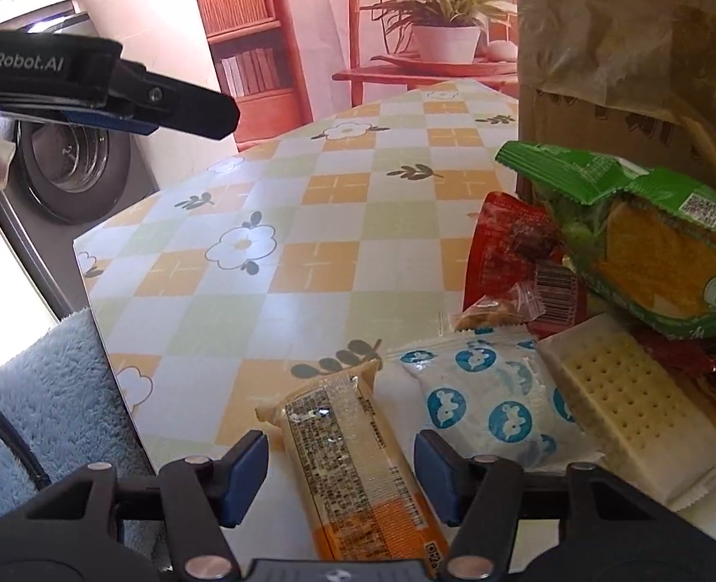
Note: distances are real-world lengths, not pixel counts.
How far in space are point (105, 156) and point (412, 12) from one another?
3.264 feet

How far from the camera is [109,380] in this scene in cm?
25.2

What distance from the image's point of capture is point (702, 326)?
143 mm

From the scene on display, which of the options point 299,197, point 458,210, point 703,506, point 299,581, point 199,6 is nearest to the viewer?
point 299,581

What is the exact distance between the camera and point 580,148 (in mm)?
248

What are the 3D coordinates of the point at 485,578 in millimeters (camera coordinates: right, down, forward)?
(18, 39, 50)

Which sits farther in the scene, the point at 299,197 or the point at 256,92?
the point at 256,92

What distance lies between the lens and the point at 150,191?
1.40 m

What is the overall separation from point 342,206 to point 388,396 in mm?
211

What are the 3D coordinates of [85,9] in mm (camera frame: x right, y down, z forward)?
(-873, -954, 1041)

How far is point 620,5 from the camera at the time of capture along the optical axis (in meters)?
0.17

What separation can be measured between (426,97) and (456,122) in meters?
0.12

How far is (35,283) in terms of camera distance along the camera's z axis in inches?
37.38

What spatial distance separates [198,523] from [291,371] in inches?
6.43

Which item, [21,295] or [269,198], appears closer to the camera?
[269,198]

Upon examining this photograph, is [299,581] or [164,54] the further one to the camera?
[164,54]

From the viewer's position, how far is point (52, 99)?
0.10 m

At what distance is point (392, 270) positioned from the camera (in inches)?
11.02

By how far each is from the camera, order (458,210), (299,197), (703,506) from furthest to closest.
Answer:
(299,197), (458,210), (703,506)

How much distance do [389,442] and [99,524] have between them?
0.11m

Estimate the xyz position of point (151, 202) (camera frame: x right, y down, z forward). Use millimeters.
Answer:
(-217, -97, 429)

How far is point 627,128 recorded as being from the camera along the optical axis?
210mm

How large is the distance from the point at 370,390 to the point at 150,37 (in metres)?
1.42
